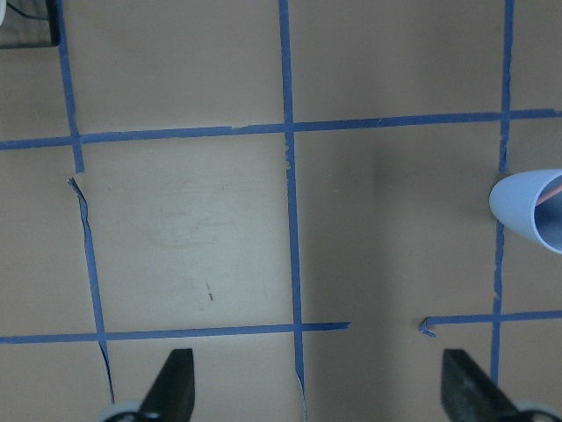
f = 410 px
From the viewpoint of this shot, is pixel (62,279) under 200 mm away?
nope

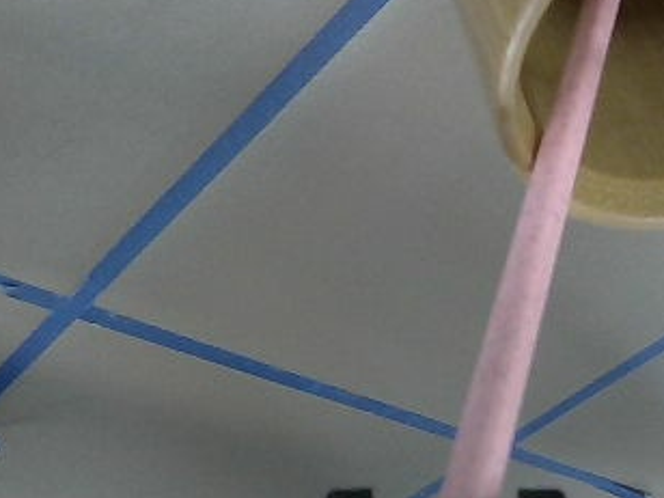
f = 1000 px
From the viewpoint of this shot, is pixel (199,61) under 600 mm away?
yep

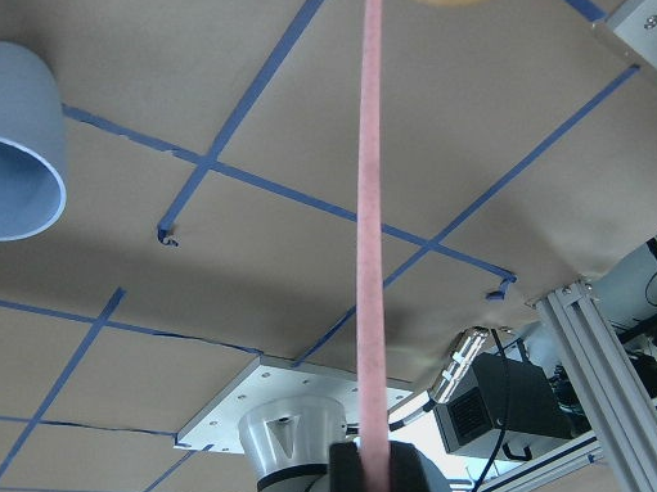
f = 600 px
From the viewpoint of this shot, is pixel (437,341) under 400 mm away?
nope

